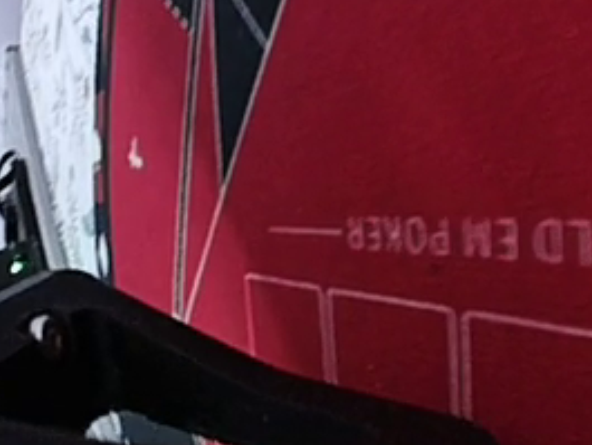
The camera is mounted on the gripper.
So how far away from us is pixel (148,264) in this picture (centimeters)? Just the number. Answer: 24.0
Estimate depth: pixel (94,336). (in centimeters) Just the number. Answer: 11.4
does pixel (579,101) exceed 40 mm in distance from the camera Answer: Yes.
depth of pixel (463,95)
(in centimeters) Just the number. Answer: 10.0
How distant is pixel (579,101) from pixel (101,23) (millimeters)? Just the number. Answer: 228
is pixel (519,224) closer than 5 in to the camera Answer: Yes.
